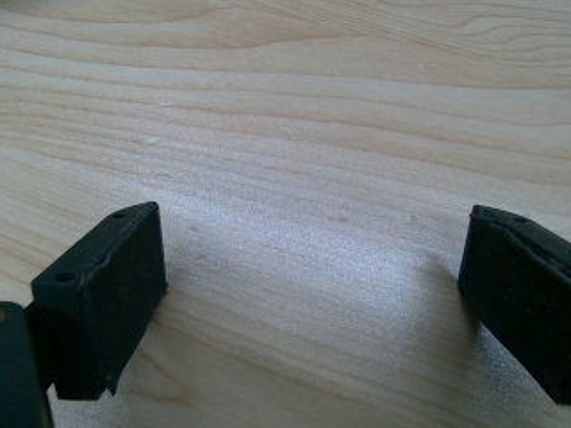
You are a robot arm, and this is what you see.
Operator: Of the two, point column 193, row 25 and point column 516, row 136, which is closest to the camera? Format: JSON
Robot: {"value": "point column 516, row 136"}
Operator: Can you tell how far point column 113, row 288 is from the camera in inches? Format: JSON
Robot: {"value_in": 2.7}
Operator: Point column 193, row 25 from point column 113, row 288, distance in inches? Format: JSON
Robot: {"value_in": 4.6}
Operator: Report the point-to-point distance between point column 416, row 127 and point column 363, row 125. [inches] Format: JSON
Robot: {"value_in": 0.7}
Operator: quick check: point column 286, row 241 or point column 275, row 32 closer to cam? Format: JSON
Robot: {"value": "point column 286, row 241"}
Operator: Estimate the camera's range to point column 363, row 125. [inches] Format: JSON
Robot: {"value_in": 5.0}
